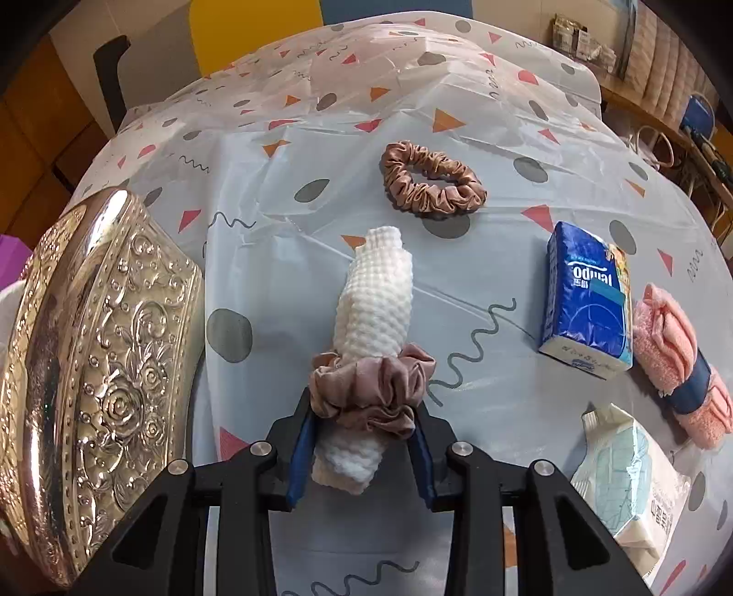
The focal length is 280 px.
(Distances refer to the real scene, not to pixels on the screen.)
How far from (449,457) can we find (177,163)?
392mm

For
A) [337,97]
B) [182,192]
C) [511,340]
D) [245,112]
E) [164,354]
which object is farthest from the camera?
[245,112]

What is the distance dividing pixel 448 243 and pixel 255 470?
0.15 meters

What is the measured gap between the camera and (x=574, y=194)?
0.16 m

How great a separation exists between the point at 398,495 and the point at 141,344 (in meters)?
0.13

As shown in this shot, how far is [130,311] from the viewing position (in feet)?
0.29

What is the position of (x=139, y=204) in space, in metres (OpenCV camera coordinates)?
(-0.100, -0.053, 0.091)

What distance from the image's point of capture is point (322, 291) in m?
0.15

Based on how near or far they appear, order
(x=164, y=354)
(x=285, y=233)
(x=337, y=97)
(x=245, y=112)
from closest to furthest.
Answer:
(x=164, y=354) < (x=285, y=233) < (x=337, y=97) < (x=245, y=112)

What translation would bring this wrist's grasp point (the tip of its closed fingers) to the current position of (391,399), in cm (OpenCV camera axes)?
(1.0, -1.0, -3.6)

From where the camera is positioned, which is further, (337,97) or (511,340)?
(337,97)

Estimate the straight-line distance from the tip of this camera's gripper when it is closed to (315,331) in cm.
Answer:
4.2

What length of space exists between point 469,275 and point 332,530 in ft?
0.48

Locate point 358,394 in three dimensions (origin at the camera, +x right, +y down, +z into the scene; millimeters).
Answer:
(0, 25, 93)

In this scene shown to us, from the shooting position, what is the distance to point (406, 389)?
0.304 ft

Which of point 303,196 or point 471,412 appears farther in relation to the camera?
point 303,196

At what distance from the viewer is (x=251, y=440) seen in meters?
0.12

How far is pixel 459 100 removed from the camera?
0.18 meters

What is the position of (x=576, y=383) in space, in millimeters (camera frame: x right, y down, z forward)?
(114, 33, 113)

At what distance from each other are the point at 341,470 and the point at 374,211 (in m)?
0.15

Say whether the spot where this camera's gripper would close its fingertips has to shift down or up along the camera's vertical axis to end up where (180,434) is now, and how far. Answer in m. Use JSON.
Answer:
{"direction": "down", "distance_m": 0.019}

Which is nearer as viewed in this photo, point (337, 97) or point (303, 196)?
point (303, 196)

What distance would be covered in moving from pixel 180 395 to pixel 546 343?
0.18m

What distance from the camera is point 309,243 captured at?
0.17 metres

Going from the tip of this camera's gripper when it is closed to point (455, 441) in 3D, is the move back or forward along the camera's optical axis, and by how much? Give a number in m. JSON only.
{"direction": "back", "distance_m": 0.048}

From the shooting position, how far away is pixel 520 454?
0.10m

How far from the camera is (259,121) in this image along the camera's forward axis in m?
0.26
